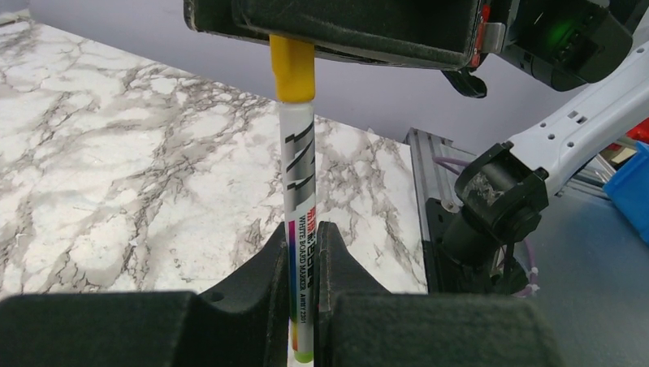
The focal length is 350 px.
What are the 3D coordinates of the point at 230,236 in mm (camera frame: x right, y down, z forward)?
(-100, 57, 374)

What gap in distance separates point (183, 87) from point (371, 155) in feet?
1.090

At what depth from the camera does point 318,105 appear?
26.24 inches

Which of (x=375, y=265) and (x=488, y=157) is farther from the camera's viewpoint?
(x=375, y=265)

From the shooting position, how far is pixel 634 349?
16.52 inches

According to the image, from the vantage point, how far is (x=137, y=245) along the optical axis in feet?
1.094

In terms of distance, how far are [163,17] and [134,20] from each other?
58 mm

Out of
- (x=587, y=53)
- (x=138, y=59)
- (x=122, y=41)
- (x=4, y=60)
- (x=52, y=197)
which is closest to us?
(x=587, y=53)

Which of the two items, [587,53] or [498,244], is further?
[498,244]

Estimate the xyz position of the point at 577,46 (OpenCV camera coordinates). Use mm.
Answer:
(146, -79, 202)

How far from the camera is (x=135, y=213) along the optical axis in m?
0.360

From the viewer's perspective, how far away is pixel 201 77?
0.627m

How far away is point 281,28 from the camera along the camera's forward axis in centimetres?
7.6

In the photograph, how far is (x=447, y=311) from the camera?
1.31 inches

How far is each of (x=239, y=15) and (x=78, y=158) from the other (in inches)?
16.40

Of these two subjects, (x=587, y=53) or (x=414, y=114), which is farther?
(x=414, y=114)

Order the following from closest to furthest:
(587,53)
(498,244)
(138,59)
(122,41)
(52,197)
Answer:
1. (587,53)
2. (52,197)
3. (498,244)
4. (138,59)
5. (122,41)

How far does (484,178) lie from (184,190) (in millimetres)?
333

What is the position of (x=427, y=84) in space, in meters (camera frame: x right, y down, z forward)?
(0.186, -0.179, 0.635)

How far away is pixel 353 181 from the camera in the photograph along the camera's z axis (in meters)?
0.518

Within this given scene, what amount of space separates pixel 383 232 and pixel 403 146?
0.802 feet

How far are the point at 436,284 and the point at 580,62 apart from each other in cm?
27.5

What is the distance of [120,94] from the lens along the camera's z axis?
51.2 cm
